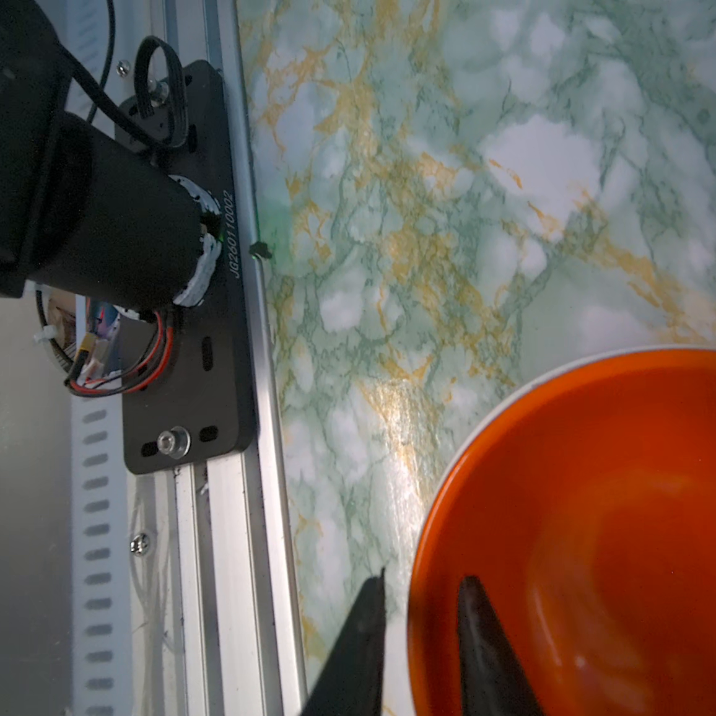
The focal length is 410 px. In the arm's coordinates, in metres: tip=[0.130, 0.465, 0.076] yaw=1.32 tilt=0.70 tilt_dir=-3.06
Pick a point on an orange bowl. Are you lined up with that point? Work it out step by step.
Orange bowl: at (714, 530)
Spot straight below the gripper: (410, 600)
Gap right in the image ≈ 0.073 m
Gap up in the image ≈ 0.014 m
Image right, in the arm's axes = (cos(yaw), sin(yaw)) = (cos(1.32), sin(1.32)) = (0.248, 0.969)
Image up, in the arm's axes = (-sin(yaw), cos(yaw)) = (-0.969, 0.248)
Move = gap right · image right + gap up · image up = 0.073 · (0.248, 0.969) + 0.014 · (-0.969, 0.248) = (0.005, 0.074) m
Goal = tip + move = (0.130, 0.465) + (0.005, 0.074) = (0.135, 0.539) m
Distance to move = √(0.005² + 0.074²) = 0.074 m
Lined up (within 0.02 m)? 0.074 ≥ 0.02, so no
